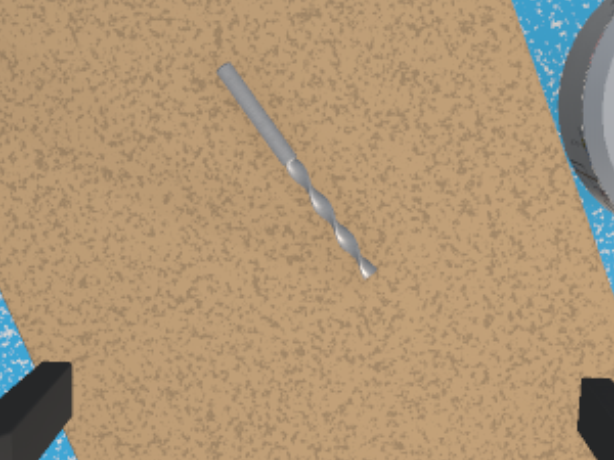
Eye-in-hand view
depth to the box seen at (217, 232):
19 centimetres
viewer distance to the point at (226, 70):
18 centimetres
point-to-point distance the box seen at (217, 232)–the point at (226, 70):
4 centimetres
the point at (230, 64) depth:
18 centimetres
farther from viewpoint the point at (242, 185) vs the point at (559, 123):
The point at (559, 123)
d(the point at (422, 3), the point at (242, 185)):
6 centimetres
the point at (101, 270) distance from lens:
19 centimetres
